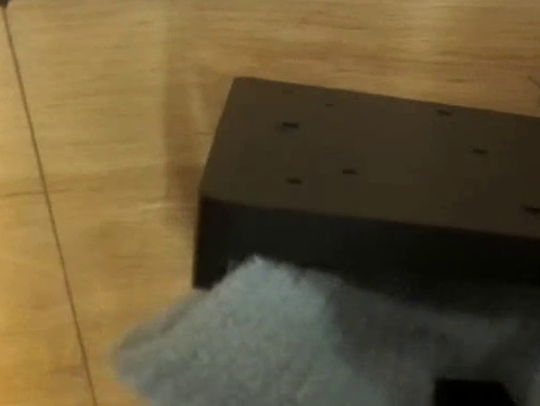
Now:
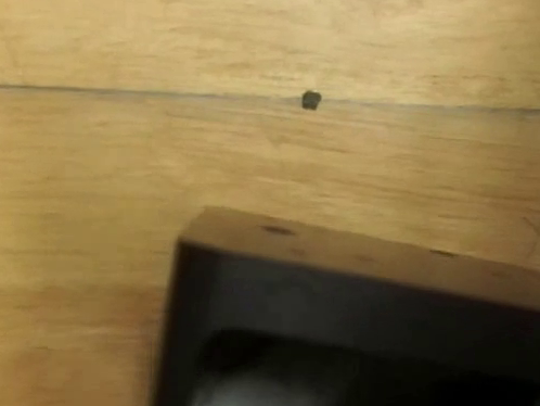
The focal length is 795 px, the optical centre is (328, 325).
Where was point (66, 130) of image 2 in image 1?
[111, 31]
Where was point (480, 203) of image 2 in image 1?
[488, 66]
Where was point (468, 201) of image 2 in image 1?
[477, 64]
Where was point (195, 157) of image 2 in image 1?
[226, 46]
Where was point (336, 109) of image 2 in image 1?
out of view
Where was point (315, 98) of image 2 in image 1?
out of view
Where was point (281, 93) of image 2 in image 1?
out of view
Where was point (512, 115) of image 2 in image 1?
out of view
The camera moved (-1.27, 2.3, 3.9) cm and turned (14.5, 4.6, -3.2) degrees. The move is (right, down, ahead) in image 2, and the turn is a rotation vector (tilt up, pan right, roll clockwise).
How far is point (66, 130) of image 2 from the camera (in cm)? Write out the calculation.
Same point in image 1: (111, 31)
Lens distortion: small
Without the rotation = (111, 31) rotated by (-14.5, -4.6, 3.2) degrees = (67, 227)
Parallax in y = 227 − 130 = 97 px
Pixels from centre = 227 − 325 = -98 px
Depth = (focal length × move down − pixels from centre × move ahead) ÷ parallax = (795 × 2.3 − (-98) × 3.9) ÷ 97 = (1828.5 − (-382.2)) ÷ 97 = 2210.7 ÷ 97 = 22.8 cm
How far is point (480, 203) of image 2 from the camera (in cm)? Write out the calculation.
Same point in image 1: (488, 66)
Lens distortion: small
Without the rotation = (488, 66) rotated by (-14.5, -4.6, 3.2) degrees = (424, 285)
Parallax in y = 285 − 203 = 82 px
Pixels from centre = 285 − 325 = -40 px
Depth = (focal length × move down − pixels from centre × move ahead) ÷ parallax = (795 × 2.3 − (-40) × 3.9) ÷ 82 = (1828.5 − (-156)) ÷ 82 = 1984.5 ÷ 82 = 24.2 cm
